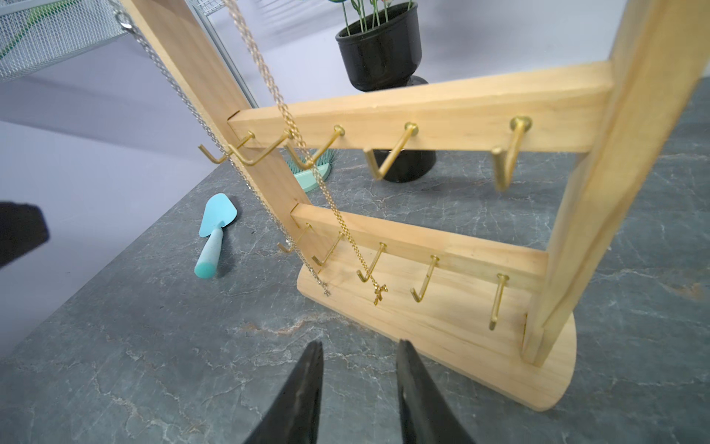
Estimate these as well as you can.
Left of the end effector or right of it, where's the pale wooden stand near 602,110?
Right, as far as I can tell.
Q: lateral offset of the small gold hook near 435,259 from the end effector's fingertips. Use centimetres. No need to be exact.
Maybe 5 cm right.
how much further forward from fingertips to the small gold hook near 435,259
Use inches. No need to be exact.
Roughly 3 in ahead of the tips.
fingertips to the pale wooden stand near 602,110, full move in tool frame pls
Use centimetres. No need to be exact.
Go 7 cm right, 8 cm up and 1 cm forward.
